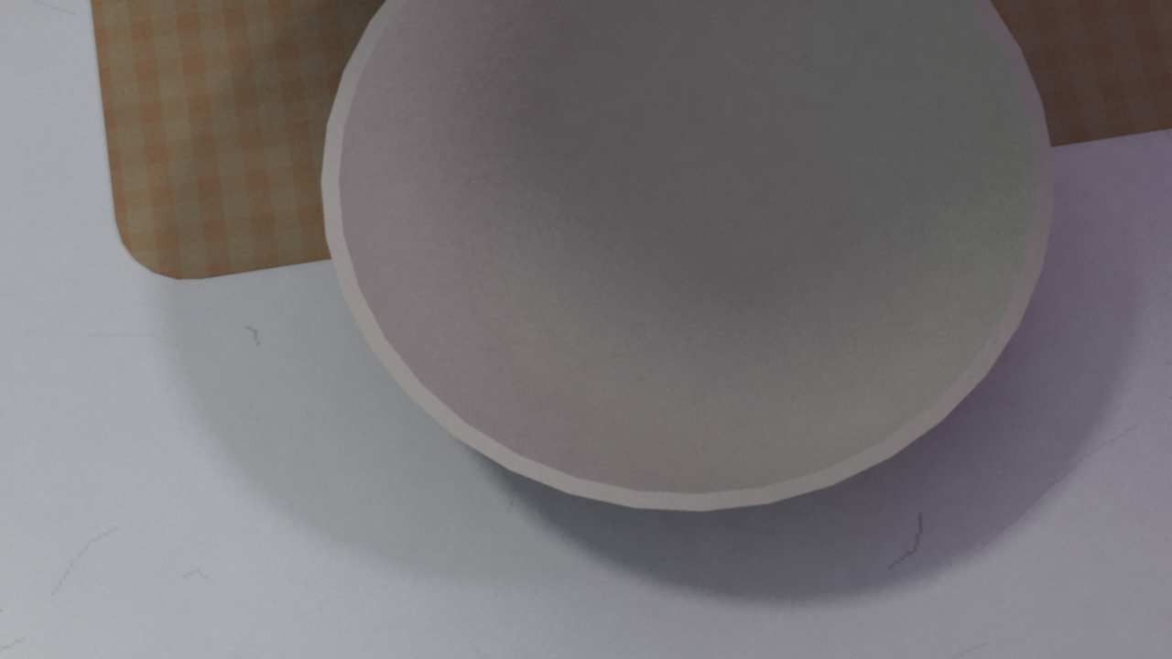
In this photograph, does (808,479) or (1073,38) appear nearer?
(808,479)

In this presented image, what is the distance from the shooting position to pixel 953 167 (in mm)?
561

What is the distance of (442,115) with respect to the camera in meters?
0.57

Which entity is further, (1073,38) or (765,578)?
(1073,38)

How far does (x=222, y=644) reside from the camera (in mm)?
543

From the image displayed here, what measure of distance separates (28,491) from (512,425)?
0.09 metres

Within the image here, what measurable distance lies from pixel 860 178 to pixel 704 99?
0.03 metres

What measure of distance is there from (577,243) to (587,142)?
0.067 feet

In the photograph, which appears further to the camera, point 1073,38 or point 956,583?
point 1073,38

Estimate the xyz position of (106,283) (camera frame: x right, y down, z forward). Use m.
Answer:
(-0.086, -0.008, 0.572)

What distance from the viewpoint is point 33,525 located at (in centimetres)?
55.3

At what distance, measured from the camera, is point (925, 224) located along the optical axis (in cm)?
56.2

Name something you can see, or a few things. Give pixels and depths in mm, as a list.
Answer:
- bowl (688, 231): 569 mm

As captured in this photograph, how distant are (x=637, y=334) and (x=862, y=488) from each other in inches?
1.89

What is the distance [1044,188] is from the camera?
1.773 ft

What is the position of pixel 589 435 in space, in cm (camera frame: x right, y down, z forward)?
(0.1, 1.8, 54.5)

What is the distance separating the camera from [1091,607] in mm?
543

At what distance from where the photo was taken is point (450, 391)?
0.54 metres
